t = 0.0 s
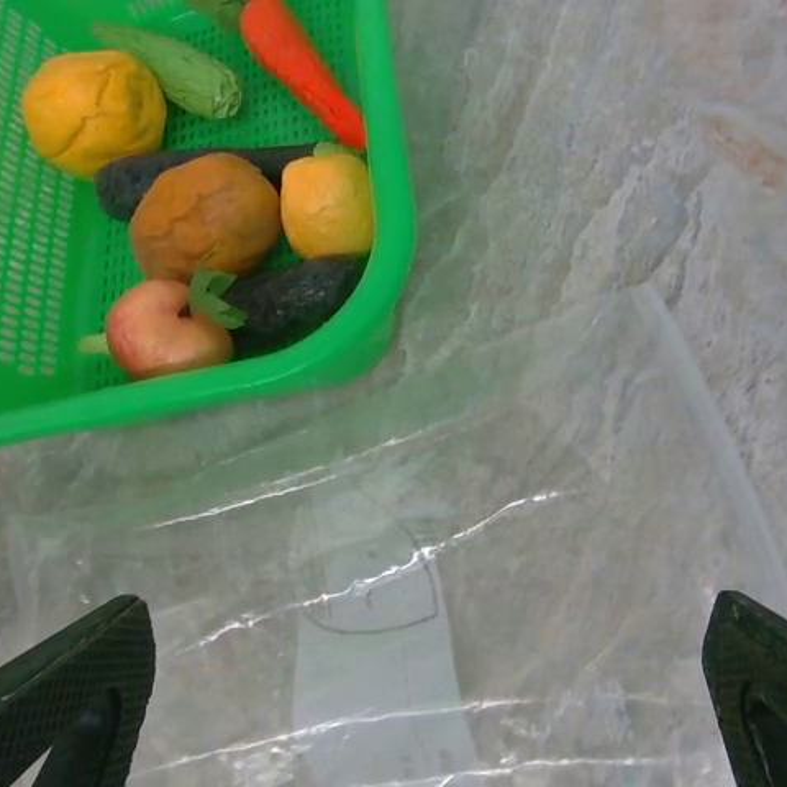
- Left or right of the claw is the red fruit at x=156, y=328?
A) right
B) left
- B
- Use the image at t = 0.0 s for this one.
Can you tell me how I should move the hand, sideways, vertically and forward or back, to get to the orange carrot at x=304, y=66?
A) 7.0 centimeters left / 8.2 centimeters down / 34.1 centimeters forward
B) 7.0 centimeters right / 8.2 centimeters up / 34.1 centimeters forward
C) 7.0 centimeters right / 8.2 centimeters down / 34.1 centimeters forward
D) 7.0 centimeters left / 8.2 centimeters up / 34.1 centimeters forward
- D
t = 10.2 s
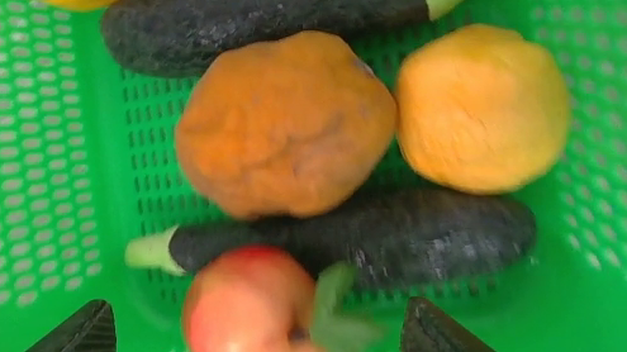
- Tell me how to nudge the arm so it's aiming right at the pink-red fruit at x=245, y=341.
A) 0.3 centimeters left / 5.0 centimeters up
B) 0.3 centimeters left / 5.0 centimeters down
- B
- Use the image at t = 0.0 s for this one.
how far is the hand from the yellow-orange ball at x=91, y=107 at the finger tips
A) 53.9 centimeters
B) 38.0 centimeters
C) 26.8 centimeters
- B
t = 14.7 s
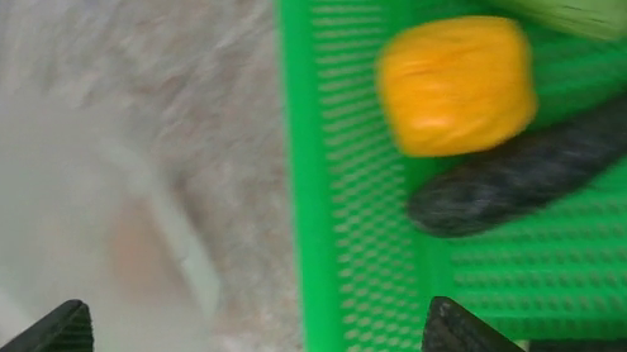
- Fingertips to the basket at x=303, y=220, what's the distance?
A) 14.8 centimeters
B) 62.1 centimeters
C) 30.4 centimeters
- A
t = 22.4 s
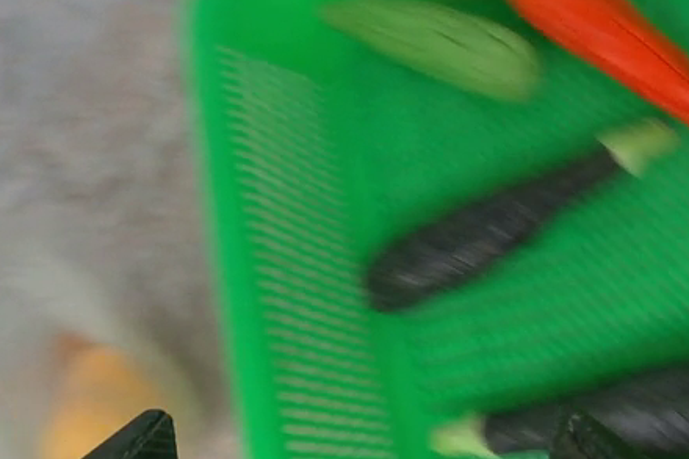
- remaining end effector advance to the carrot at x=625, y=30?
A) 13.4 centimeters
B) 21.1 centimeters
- B
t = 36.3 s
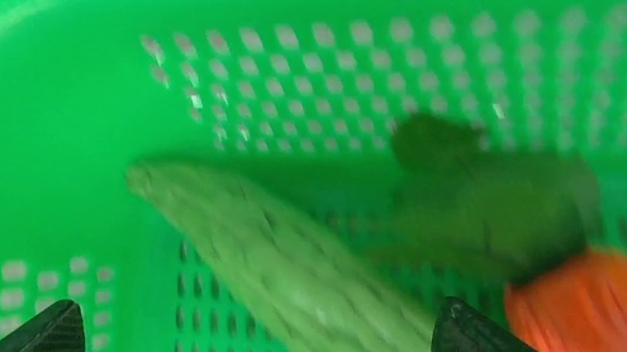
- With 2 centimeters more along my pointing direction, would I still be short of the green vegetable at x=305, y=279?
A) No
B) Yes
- B
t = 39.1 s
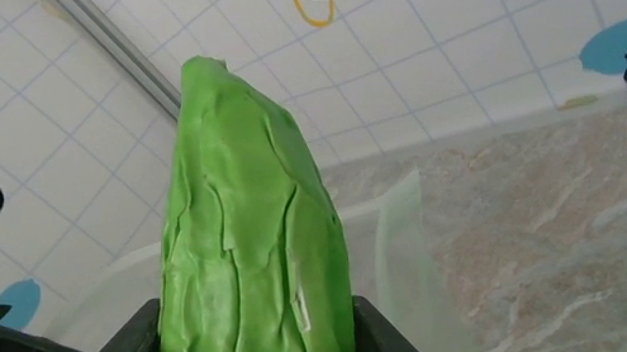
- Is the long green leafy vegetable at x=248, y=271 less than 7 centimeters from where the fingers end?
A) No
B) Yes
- B
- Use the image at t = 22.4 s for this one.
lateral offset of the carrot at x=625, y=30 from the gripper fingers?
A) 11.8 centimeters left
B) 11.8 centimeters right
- B
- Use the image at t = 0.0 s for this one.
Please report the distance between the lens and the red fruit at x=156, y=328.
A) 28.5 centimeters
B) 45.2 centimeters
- A
